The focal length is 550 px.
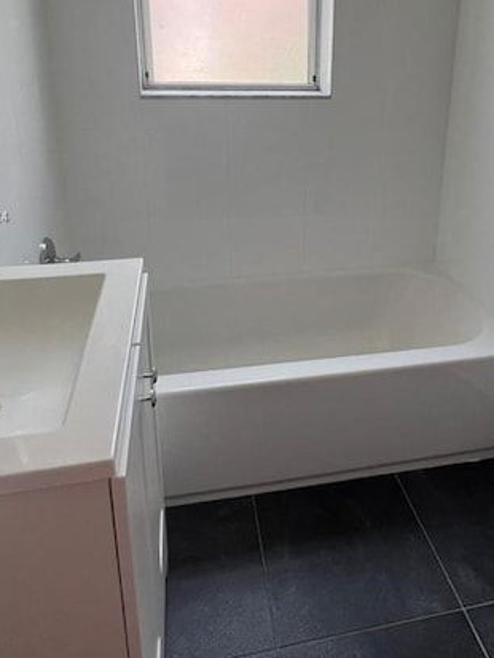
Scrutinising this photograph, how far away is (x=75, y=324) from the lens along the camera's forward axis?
120 centimetres

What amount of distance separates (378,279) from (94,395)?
177 cm

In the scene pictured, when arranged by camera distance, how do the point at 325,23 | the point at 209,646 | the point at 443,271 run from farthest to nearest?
the point at 443,271 > the point at 325,23 > the point at 209,646

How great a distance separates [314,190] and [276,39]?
2.07 feet

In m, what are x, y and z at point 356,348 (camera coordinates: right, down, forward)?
(0.49, 0.06, 2.43)

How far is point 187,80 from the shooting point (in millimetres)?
2017

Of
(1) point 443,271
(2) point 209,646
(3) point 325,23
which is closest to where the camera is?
(2) point 209,646

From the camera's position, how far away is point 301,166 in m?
2.15

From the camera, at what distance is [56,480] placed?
728mm

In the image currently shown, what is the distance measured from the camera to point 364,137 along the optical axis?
2114mm

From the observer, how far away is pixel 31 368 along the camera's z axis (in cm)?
116

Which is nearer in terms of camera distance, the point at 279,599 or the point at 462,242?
the point at 279,599

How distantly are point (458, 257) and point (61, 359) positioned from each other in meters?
1.67

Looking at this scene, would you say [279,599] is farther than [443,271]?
No

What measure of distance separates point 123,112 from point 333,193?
896mm

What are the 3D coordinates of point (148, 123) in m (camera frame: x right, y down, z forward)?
(-0.37, -0.79, 2.01)

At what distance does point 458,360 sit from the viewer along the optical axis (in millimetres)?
1678

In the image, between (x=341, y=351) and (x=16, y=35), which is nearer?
(x=16, y=35)

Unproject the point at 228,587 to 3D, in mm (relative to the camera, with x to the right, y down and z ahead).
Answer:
(-31, 625, 1567)

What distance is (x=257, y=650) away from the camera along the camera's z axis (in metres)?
1.43

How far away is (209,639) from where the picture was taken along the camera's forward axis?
1460 mm

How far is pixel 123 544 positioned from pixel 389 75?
1.89 metres

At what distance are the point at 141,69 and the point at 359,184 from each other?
0.98m
